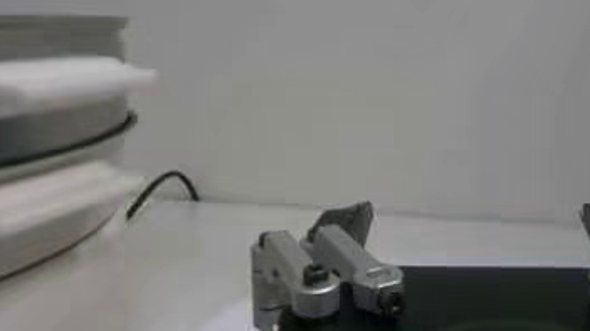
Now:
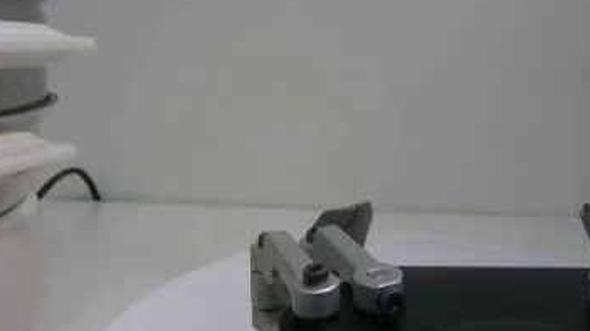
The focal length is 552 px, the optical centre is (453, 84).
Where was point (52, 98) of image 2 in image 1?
[133, 120]
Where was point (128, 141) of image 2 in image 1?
[221, 145]
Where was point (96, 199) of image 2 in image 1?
[195, 199]
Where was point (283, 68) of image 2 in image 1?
[360, 73]
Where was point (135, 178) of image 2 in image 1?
[228, 180]
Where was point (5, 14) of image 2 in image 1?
[76, 50]
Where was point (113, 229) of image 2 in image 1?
[206, 231]
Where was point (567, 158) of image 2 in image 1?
out of view
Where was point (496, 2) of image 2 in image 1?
out of view
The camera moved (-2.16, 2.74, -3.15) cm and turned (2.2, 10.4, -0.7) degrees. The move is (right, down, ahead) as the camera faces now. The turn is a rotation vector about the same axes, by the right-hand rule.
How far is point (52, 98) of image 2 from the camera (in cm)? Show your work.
Match in image 1: (133, 120)
Lens distortion: small
Without the rotation = (133, 120) rotated by (-2.2, -10.4, 0.7) degrees = (-21, 143)
Disparity in x = -21 − 52 = -73 px
Pixels from centre = -21 − 453 = -474 px
Depth = (focal length × move right − pixels from centre × move ahead) / disparity = (552 × (-2.16) − (-474) × (-3.15)) / (-73) = (-1192.32 − 1493.1) / (-73) = -2685.42 / (-73) = 36.8 cm
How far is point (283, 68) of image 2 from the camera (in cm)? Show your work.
Match in image 1: (360, 73)
Lens distortion: small
Without the rotation = (360, 73) rotated by (-2.2, -10.4, 0.7) degrees = (253, 92)
Disparity in x = 253 − 283 = -30 px
Pixels from centre = 253 − 453 = -200 px
Depth = (focal length × move right − pixels from centre × move ahead) / disparity = (552 × (-2.16) − (-200) × (-3.15)) / (-30) = (-1192.32 − 630) / (-30) = -1822.32 / (-30) = 60.7 cm
